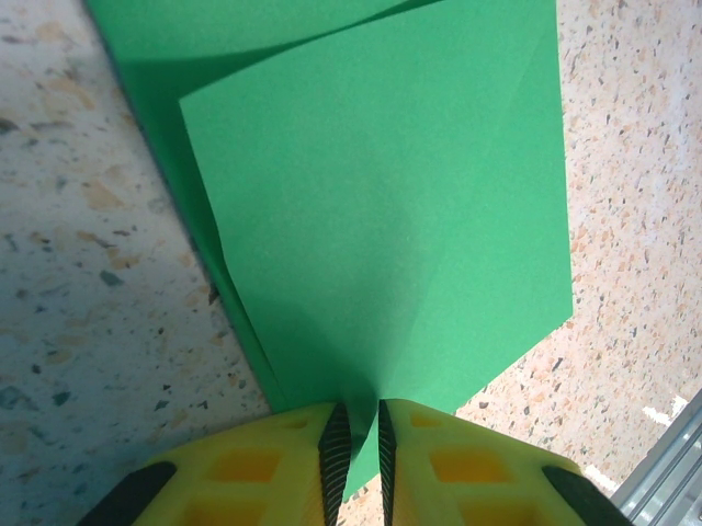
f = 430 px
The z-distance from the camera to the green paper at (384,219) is 0.08 m.
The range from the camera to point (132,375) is 0.07 m.
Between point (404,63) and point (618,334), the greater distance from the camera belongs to point (618,334).
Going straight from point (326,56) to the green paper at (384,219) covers 0.03 m.
